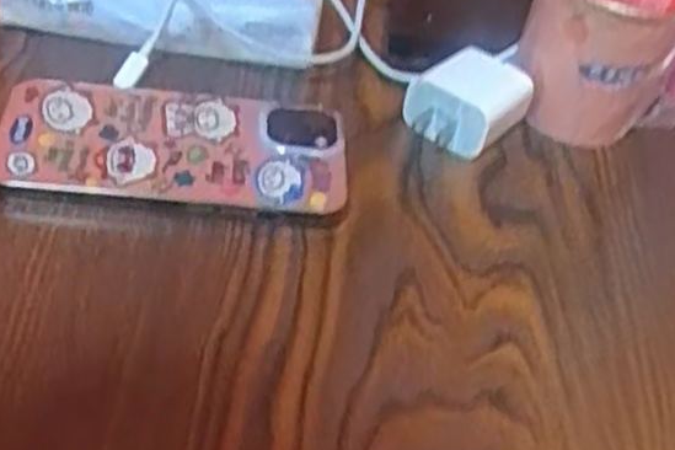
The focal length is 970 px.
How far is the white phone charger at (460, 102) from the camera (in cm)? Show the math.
Edges: (416, 133), (517, 48)
True span ≈ 5.9 cm
Span in the image = sqrt((517 - 416)^2 + (133 - 48)^2) = 132 px
Distance from the camera = focal length * true span / span in the image = 970 * 5.9 / 132 = 43.4 cm
